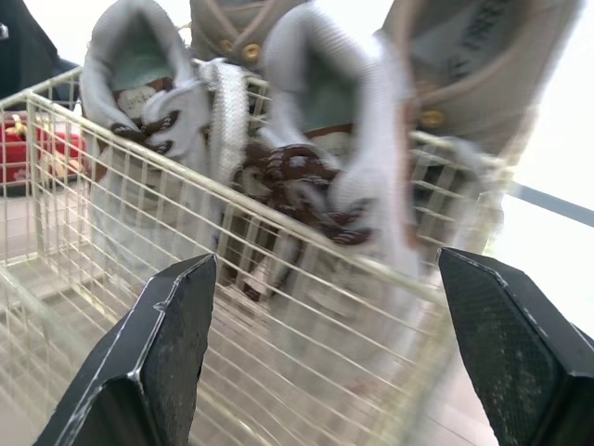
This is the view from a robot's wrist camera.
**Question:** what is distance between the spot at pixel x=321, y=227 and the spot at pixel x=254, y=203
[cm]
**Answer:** 3

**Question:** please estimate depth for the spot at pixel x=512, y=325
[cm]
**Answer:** 7

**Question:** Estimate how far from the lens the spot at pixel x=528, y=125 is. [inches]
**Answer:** 6

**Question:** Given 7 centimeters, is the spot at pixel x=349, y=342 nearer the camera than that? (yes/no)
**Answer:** no

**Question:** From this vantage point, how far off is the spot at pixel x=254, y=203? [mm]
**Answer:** 138

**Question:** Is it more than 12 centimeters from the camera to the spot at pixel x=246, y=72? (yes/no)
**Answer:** yes

